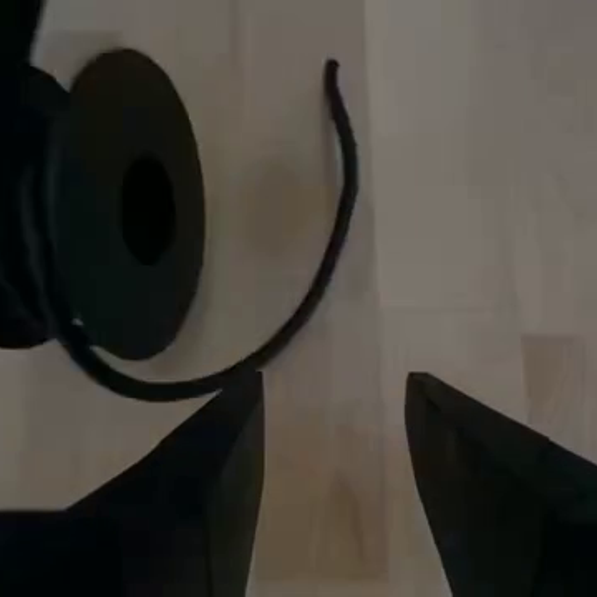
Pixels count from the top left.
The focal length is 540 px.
(1) Determine the left-right offset of the black reel from the fingertips.
Solution: My estimate is 5.8 cm left.
(2) For alignment with the black reel, how much vertical motion in the tool frame does the gripper need?
Solution: Should be 4.3 cm up.
